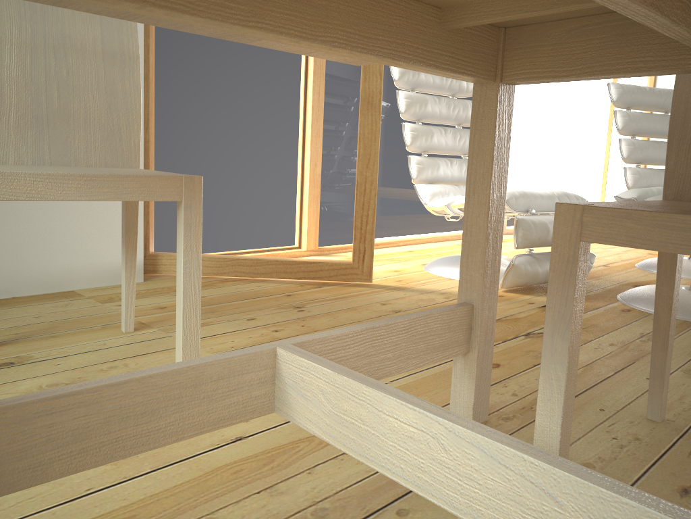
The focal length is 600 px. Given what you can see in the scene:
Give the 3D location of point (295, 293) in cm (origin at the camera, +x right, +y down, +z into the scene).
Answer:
(-18, 19, 215)

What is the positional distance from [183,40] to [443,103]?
1284mm

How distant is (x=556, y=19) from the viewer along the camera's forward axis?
3.12 feet

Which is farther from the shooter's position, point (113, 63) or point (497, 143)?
point (113, 63)

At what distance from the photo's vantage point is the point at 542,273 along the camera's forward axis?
2.38 metres

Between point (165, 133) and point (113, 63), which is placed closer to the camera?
point (113, 63)

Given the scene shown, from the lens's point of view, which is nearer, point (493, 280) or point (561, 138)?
point (493, 280)

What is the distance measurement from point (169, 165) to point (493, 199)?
1.54 meters

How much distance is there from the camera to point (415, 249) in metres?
3.42

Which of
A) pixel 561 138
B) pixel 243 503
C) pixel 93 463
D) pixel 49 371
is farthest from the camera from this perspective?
pixel 561 138

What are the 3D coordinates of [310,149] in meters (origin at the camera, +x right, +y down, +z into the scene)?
(-0.13, -0.35, 2.27)

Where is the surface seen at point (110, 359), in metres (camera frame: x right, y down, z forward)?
(-0.55, 0.27, 1.39)

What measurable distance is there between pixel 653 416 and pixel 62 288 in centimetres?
179

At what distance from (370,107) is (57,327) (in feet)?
4.27

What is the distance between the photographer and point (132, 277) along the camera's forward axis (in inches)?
61.8

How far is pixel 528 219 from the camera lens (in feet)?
7.50

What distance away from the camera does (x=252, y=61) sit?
2226 mm

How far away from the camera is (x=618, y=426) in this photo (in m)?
1.15

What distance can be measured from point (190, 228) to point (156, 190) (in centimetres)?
10

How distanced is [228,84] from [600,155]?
4.27 m

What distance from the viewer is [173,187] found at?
46.0 inches

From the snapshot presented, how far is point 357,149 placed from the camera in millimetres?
2264

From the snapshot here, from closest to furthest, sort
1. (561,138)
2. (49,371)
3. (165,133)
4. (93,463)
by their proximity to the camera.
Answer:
1. (93,463)
2. (49,371)
3. (165,133)
4. (561,138)
